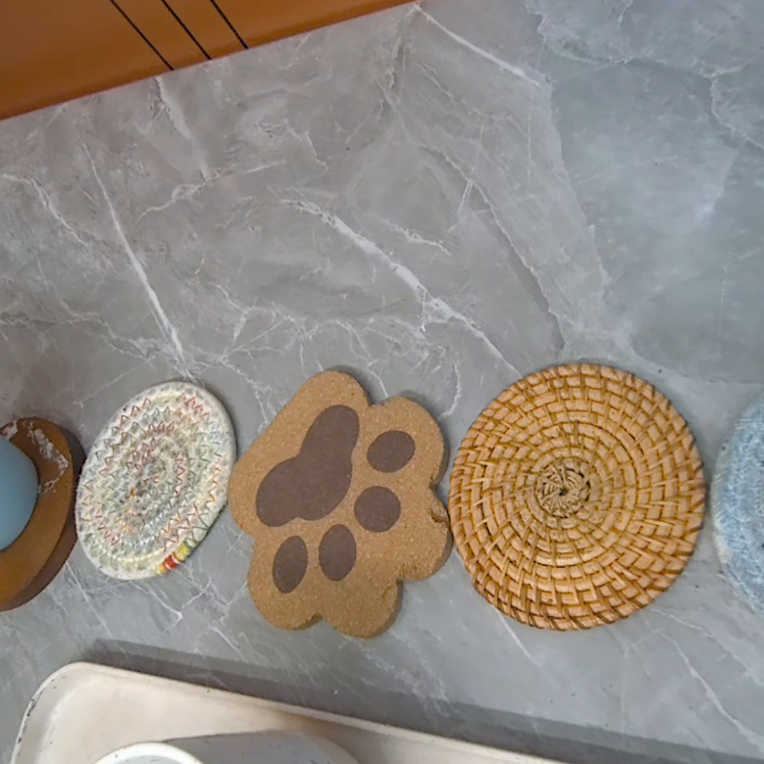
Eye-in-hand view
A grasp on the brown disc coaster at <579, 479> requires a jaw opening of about 4.2 in.
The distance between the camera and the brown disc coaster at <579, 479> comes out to 10.7 in.
